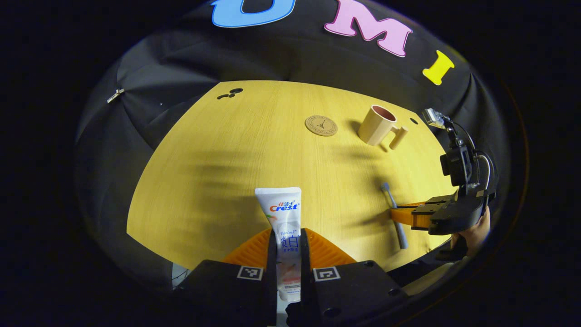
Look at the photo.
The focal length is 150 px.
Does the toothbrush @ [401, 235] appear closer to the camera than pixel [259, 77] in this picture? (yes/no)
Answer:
yes
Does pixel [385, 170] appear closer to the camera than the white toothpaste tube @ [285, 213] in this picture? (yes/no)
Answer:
no
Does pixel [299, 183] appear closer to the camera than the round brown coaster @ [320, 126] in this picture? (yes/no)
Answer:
yes
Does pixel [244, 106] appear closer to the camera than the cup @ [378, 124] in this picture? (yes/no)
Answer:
no
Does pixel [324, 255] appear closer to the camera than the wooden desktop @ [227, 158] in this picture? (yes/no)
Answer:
yes
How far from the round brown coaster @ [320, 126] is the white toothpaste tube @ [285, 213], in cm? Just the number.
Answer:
32.9
